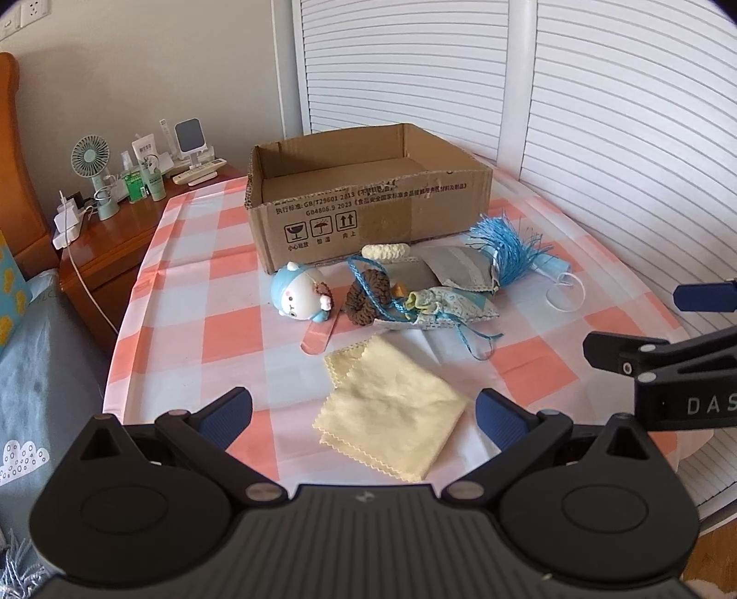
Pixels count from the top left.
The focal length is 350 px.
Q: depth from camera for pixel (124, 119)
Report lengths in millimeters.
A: Approximately 658mm.
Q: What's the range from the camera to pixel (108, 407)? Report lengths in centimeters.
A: Maybe 22.0cm.
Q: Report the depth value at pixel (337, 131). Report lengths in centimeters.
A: Depth: 47.0cm.
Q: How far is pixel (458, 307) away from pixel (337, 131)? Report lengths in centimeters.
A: Roughly 36.5cm.
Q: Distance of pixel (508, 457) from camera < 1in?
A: No
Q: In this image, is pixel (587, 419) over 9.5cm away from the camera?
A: Yes
